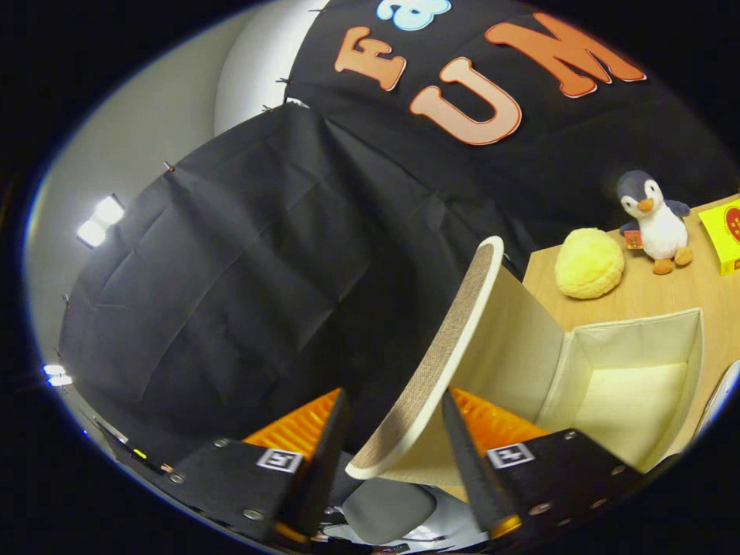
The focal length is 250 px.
Which is closest to the camera between the spot at pixel (540, 279) and the yellow plush ball at (589, 264)? Answer: The yellow plush ball at (589, 264).
Compare the depth of the spot at pixel (573, 269) and the spot at pixel (362, 311); which is closer to the camera? Answer: The spot at pixel (573, 269).
What depth does the camera see the spot at pixel (326, 323) at, in inches? Answer: ~33.0in.
How much distance separates the camera from the spot at pixel (367, 348), in inches? Answer: ~34.6in.
For this image, determine the depth of the spot at pixel (548, 167). Measure in inches. Answer: ~22.1in.
I'd like the distance from the camera to the spot at pixel (556, 257). Measure in inches. Answer: ~25.1in.
